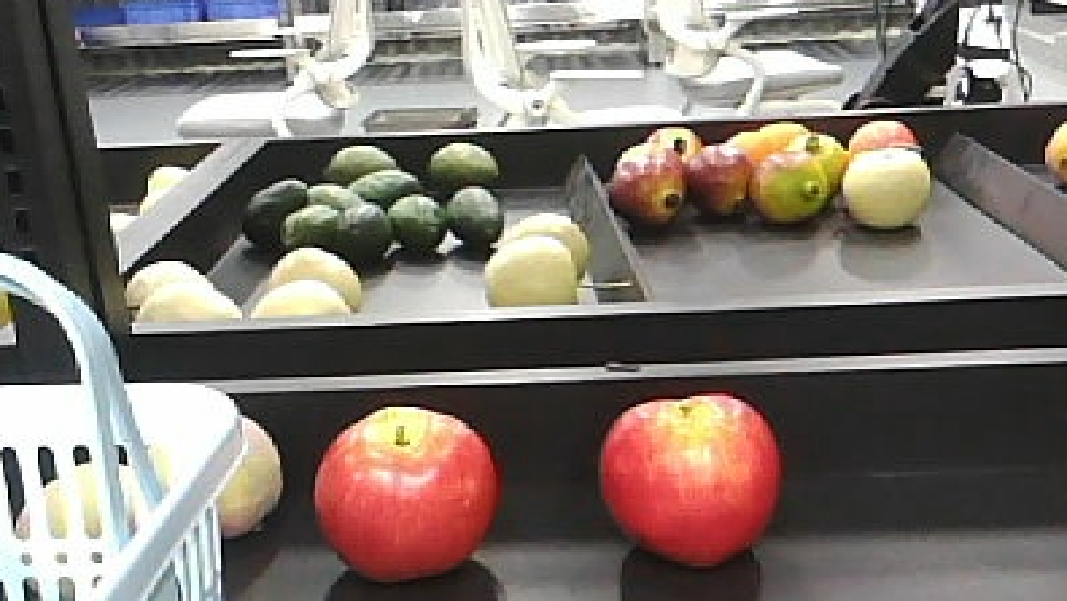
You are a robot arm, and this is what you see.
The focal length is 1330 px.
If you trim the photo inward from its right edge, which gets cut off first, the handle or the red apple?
the red apple
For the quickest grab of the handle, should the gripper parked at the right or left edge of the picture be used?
left
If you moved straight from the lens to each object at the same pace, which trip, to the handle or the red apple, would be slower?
the red apple
